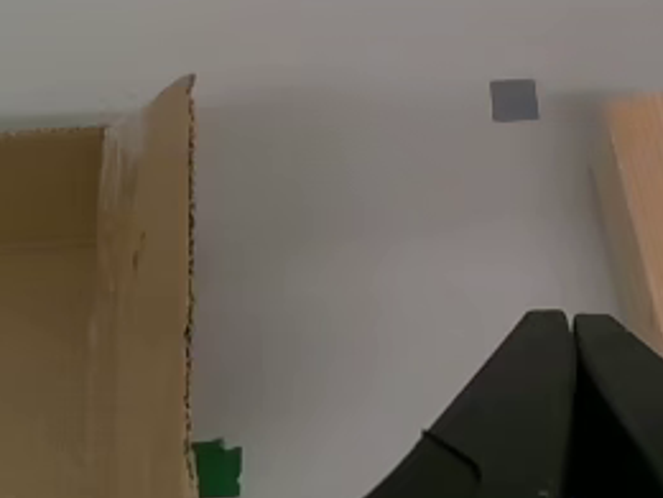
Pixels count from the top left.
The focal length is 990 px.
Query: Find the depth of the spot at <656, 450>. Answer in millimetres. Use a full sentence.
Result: Along the camera's viewing axis, the spot at <656, 450> is 71mm out.
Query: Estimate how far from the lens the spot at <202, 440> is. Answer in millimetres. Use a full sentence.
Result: The photo places the spot at <202, 440> at a depth of 460mm.
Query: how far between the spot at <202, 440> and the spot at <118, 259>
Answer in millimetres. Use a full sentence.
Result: The estimated distance from the spot at <118, 259> to the spot at <202, 440> is 126mm.
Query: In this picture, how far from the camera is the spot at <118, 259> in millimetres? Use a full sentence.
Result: The camera is separated from the spot at <118, 259> by 365mm.
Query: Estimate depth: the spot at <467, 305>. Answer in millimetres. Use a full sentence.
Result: The spot at <467, 305> lies at roughly 472mm from the camera.
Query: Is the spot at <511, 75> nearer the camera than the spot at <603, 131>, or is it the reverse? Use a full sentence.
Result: Of the two, the spot at <511, 75> and the spot at <603, 131>, the one nearest the camera is the spot at <603, 131>.
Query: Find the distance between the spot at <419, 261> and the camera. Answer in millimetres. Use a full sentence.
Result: Relative to the camera, the spot at <419, 261> sits at a depth of 485mm.
